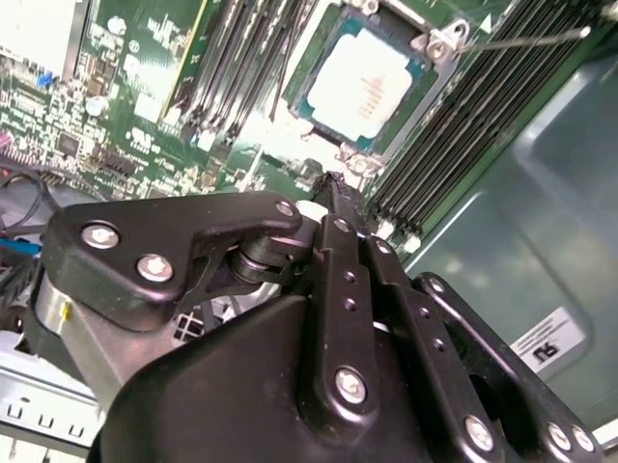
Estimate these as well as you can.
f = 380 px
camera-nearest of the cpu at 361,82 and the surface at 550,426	The surface at 550,426.
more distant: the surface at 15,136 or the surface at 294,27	The surface at 15,136.
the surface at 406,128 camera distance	21.3 centimeters.
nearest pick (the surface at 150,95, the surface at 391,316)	The surface at 391,316.
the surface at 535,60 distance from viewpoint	19.0 centimeters.
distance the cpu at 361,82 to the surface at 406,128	3.8 centimeters.
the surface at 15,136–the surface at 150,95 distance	9.1 centimeters.
